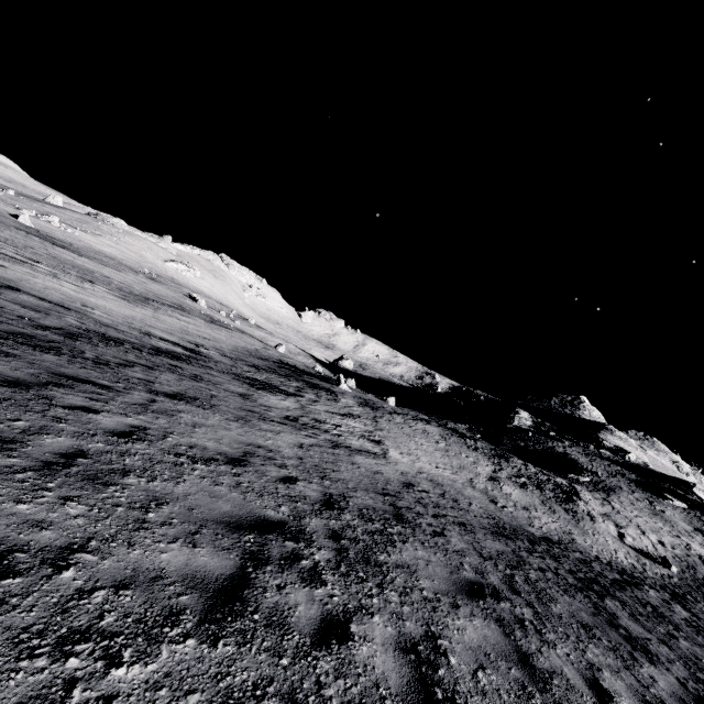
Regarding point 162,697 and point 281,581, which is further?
point 281,581

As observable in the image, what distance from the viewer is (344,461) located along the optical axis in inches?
476

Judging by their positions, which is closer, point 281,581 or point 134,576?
point 134,576

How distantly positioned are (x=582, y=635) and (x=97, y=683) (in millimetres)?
7789

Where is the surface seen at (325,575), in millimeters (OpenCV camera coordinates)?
(-358, 2976, 4680)

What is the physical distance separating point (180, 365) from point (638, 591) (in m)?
19.0

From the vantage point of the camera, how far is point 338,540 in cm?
590

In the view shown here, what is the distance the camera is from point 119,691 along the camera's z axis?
2285 mm

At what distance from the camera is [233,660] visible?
2863mm

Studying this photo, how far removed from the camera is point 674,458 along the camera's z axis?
2633 inches

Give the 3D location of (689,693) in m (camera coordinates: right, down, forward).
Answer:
(5.72, 5.80, 5.97)

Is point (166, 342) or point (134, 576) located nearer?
point (134, 576)

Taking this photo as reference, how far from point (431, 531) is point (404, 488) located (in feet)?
11.0

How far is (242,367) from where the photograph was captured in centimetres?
2212

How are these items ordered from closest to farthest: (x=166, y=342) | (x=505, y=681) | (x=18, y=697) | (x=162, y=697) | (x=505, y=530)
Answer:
(x=18, y=697), (x=162, y=697), (x=505, y=681), (x=505, y=530), (x=166, y=342)

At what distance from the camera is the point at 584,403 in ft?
226

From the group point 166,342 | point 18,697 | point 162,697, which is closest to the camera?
point 18,697

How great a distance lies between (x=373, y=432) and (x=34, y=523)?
17.7 meters

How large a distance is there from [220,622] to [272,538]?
6.08 ft

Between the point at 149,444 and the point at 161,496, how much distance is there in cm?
179

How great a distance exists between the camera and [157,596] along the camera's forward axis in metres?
3.15

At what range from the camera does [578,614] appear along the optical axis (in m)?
7.39

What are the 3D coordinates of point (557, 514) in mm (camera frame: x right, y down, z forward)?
(11611, 9183, 19922)
